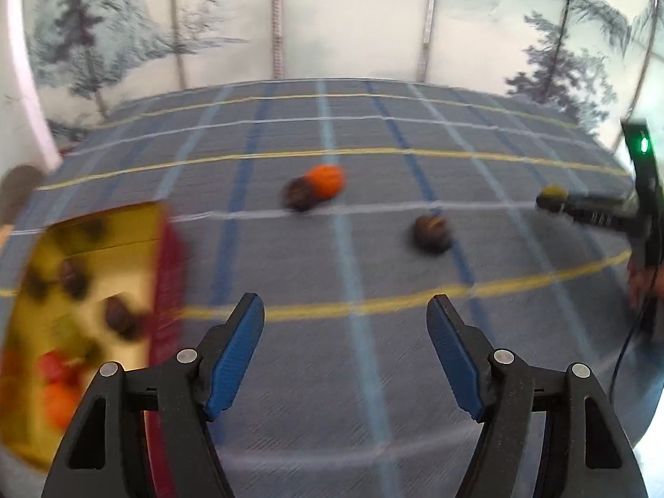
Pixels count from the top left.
(1) To bring the orange fruit near (325, 177) toward the dark brown fruit near (430, 230), should the gripper drag it leftward in the image?
Solution: no
(2) Suppose the dark brown fruit near (430, 230) stays put and the orange fruit near (325, 177) is blown toward it. Would the orange fruit near (325, 177) drift to the right in the photo?
Solution: yes
